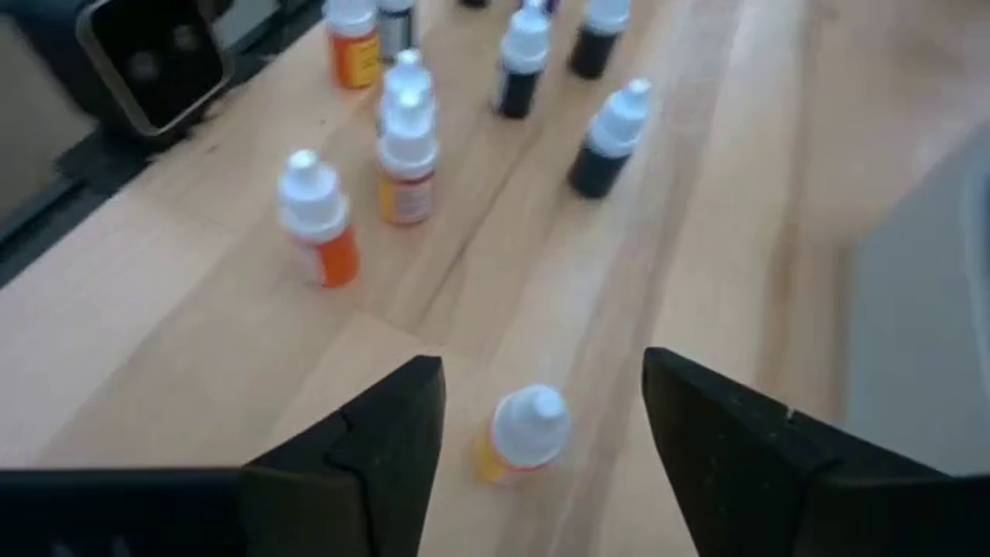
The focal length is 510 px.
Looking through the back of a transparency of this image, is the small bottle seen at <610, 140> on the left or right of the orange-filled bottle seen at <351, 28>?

left

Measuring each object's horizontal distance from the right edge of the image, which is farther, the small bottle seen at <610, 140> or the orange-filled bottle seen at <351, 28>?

the orange-filled bottle

